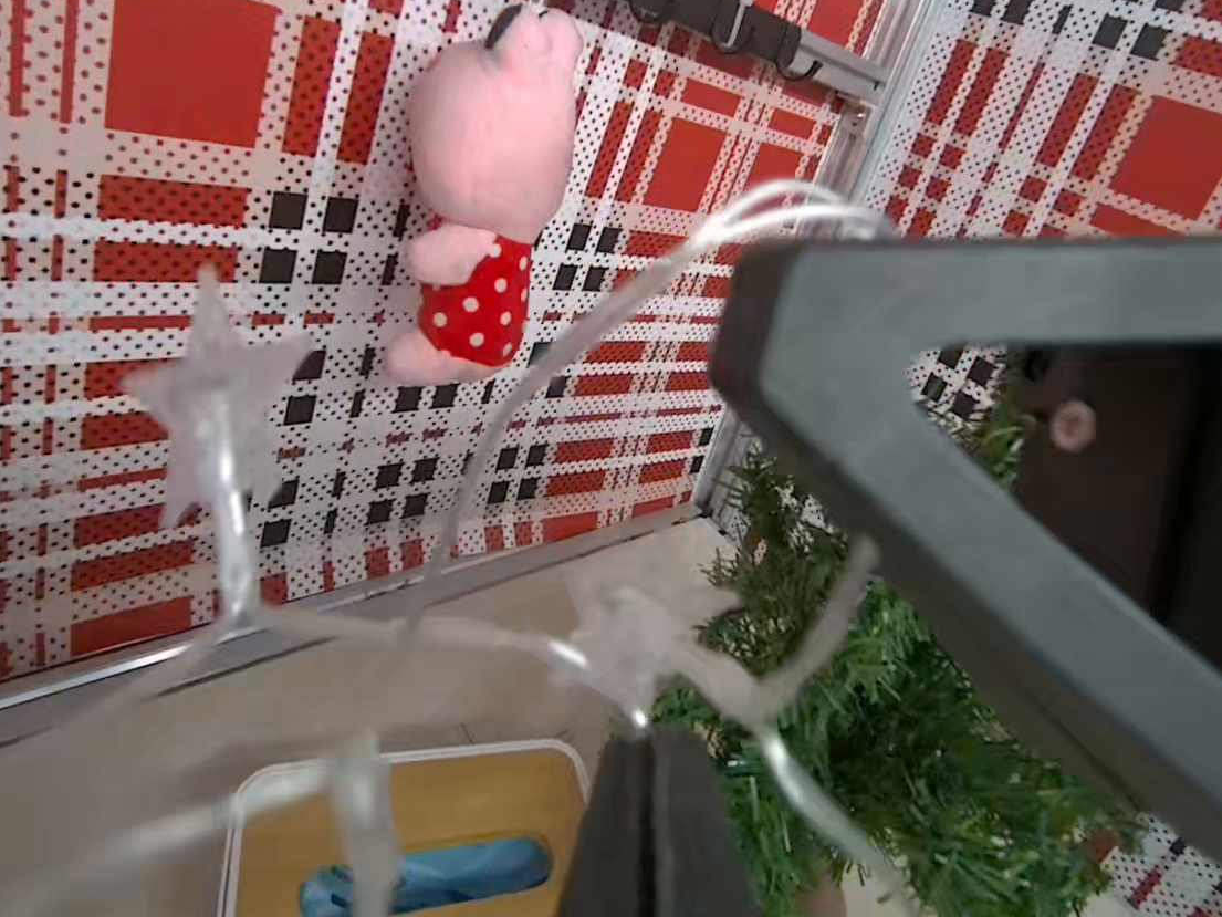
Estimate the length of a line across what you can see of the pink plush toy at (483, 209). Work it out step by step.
Real span ≈ 18.1 cm
Edge pixels: (468, 379), (501, 20)
Span in pixels = √((501 − 468)² + (379 − 20)²) = 361 px
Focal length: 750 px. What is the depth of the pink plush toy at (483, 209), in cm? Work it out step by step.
Depth = focal length × real span / span in pixels = 750 × 18.1 / 361 = 37.6 cm
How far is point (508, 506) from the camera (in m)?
0.688
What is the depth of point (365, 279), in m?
0.485
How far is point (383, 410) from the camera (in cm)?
55.3
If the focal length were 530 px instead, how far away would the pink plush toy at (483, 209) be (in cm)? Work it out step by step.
Depth = focal length × real span / span in pixels = 530 × 18.1 / 361 = 26.6 cm
